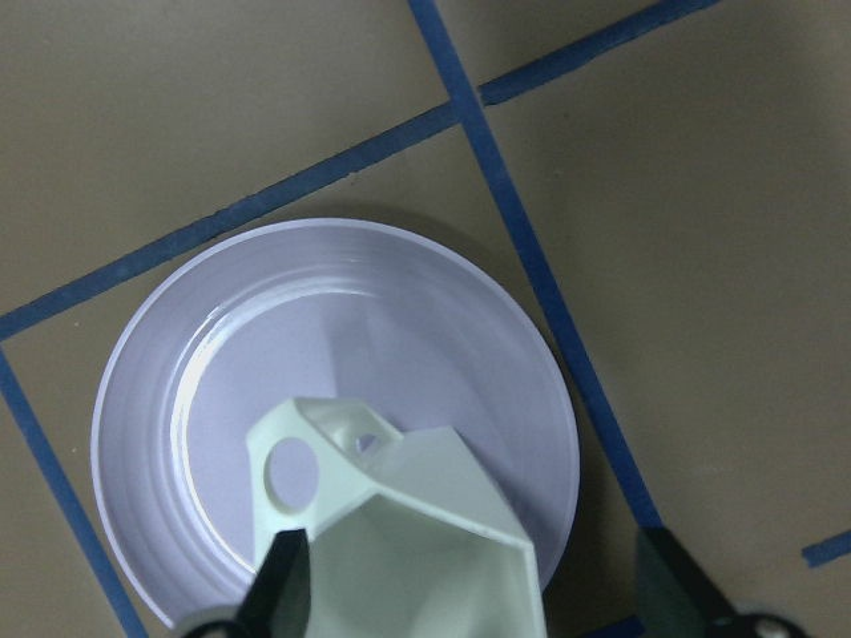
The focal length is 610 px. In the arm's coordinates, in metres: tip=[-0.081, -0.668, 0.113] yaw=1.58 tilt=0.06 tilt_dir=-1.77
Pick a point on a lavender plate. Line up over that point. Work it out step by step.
Lavender plate: at (398, 319)
Where the gripper would land: (473, 431)
Offset right in the picture ≈ -0.032 m
Offset up in the picture ≈ 0.049 m
Picture right, in the arm's axes = (cos(yaw), sin(yaw)) = (cos(1.58), sin(1.58)) = (-0.009, 1.000)
Picture up, in the arm's axes = (-sin(yaw), cos(yaw)) = (-1.000, -0.009)
Move = offset right · picture right + offset up · picture up = -0.032 · (-0.009, 1.000) + 0.049 · (-1.000, -0.009) = (-0.049, -0.032) m
Target = tip + move = (-0.081, -0.668) + (-0.049, -0.032) = (-0.130, -0.700) m
Length of the move = √((-0.049)² + (-0.032)²) = 0.059 m
Lined up already (within 0.02 m)? 0.059 ≥ 0.02, so no
